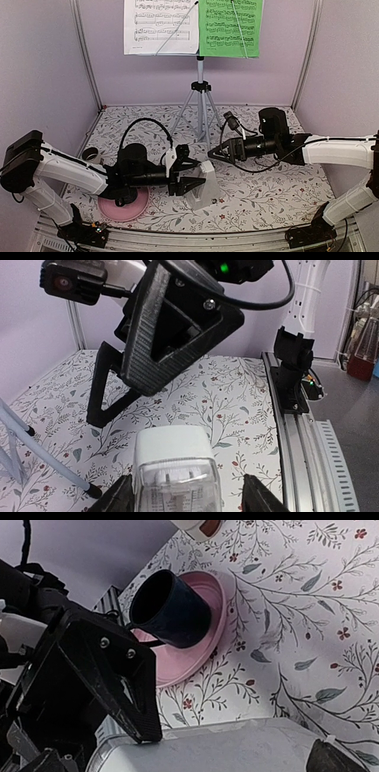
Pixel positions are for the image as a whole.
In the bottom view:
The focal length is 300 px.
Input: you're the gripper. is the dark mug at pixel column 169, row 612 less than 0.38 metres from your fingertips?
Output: Yes.
